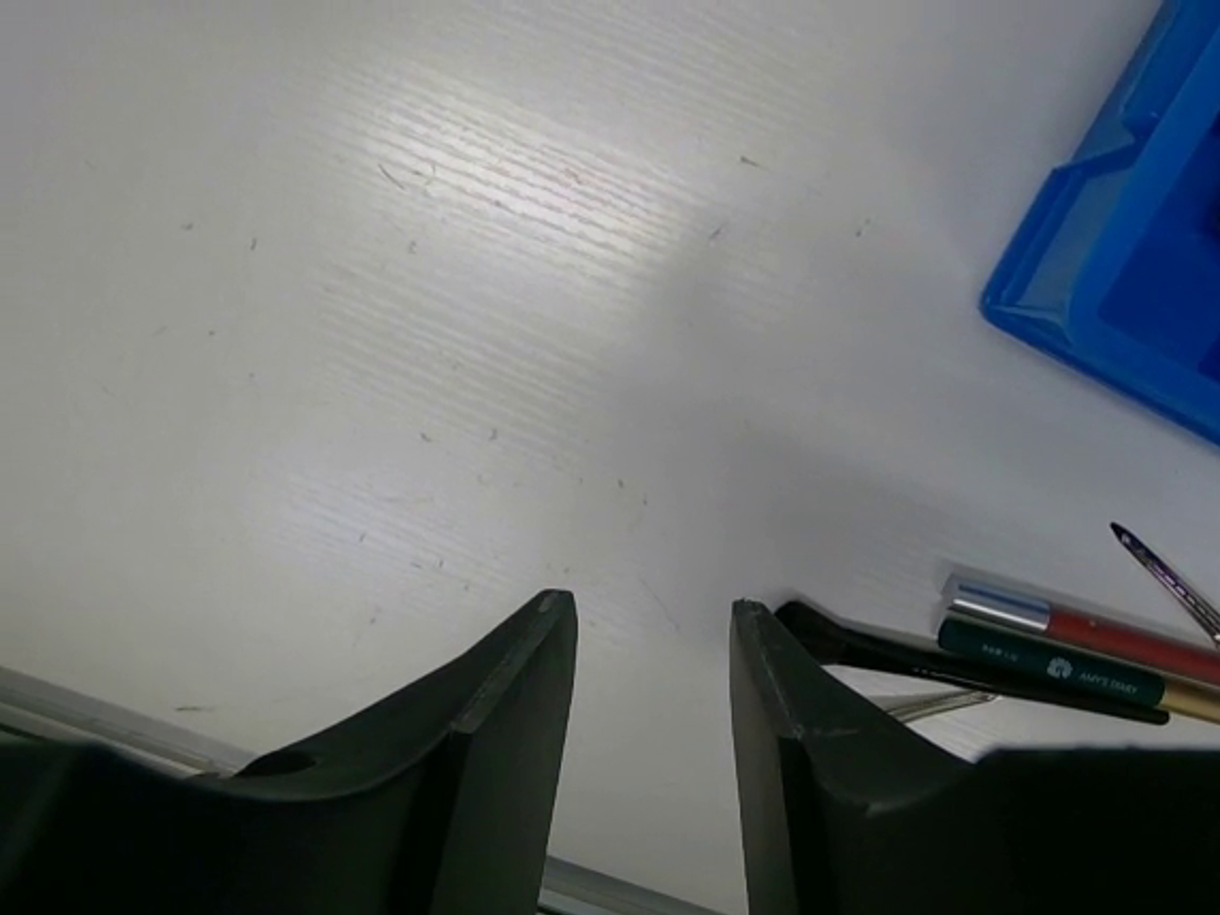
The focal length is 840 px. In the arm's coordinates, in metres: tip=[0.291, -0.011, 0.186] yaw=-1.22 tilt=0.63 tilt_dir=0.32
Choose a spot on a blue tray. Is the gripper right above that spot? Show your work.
Blue tray: pixel (1199, 342)
Spot straight below the gripper: (656, 449)
Gap right in the picture: about 0.199 m
Gap up in the picture: about 0.042 m
Picture right, in the arm's axes = (cos(yaw), sin(yaw)) = (cos(-1.22), sin(-1.22)) = (0.344, -0.939)
Picture up, in the arm's axes = (-sin(yaw), cos(yaw)) = (0.939, 0.344)
Move = gap right * picture right + gap up * picture up = 0.199 * (0.344, -0.939) + 0.042 * (0.939, 0.344) = (0.108, -0.172) m
New position = tip + move = (0.291, -0.011) + (0.108, -0.172) = (0.399, -0.183) m
Length of the move = sqrt(0.108^2 + (-0.172)^2) = 0.203 m
Lined up (within 0.02 m)? 0.203 >= 0.02, so no
